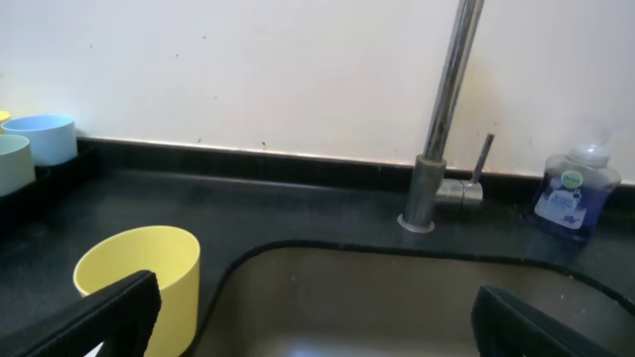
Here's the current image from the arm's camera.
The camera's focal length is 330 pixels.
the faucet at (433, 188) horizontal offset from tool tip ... Right: 13.9 centimetres.
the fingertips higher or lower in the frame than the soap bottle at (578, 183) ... Lower.
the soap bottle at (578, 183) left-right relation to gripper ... Right.
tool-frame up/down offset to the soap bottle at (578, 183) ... Down: 11.9 centimetres.
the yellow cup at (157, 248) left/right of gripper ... Left.
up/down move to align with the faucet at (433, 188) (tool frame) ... Down: 12.4 centimetres.
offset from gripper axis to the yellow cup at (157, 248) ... Left: 13.0 centimetres, then down: 9.6 centimetres.
